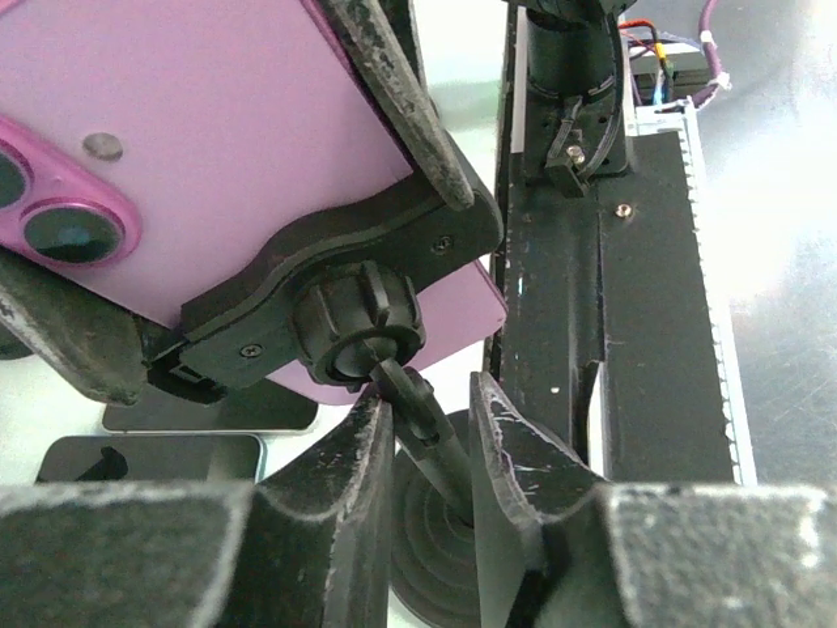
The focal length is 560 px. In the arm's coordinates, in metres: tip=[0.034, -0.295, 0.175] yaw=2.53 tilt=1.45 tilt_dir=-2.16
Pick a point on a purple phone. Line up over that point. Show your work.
Purple phone: at (111, 124)
Going straight down, the gripper lands at: (439, 382)
Offset right in the picture: about -0.033 m
Offset up in the picture: about 0.006 m
Picture right, in the arm's axes = (cos(yaw), sin(yaw)) = (cos(2.53), sin(2.53)) = (-0.819, 0.574)
Picture up, in the arm's axes = (-sin(yaw), cos(yaw)) = (-0.574, -0.819)
Move = offset right * picture right + offset up * picture up = -0.033 * (-0.819, 0.574) + 0.006 * (-0.574, -0.819) = (0.024, -0.024) m
New position = tip + move = (0.034, -0.295) + (0.024, -0.024) = (0.058, -0.319) m
Distance to move = sqrt(0.024^2 + (-0.024)^2) = 0.034 m
Lined up already (within 0.02 m)? 0.034 >= 0.02, so no
